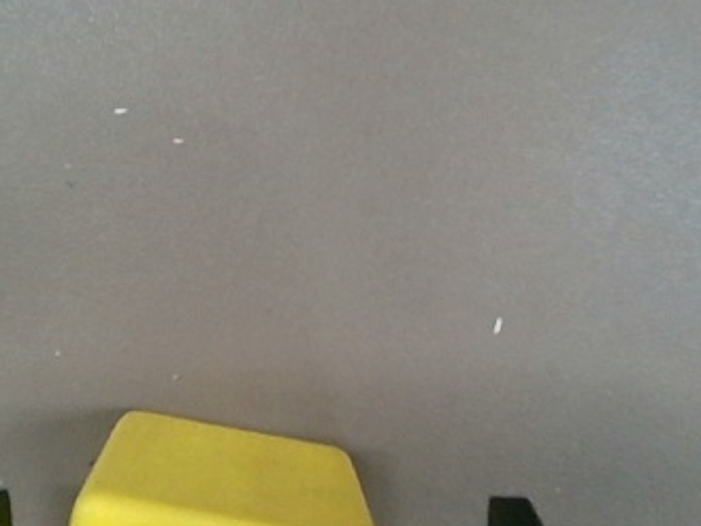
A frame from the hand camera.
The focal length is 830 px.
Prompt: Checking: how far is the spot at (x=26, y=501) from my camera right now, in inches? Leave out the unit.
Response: 6.7

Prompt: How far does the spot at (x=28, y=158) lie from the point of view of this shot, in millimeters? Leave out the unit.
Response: 161

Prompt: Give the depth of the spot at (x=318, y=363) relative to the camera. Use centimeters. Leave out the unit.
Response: 17.3

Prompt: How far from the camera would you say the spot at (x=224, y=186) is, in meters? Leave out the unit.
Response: 0.167

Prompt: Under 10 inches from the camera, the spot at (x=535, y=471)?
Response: yep

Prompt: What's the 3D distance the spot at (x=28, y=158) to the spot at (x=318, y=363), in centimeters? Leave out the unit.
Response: 7.2

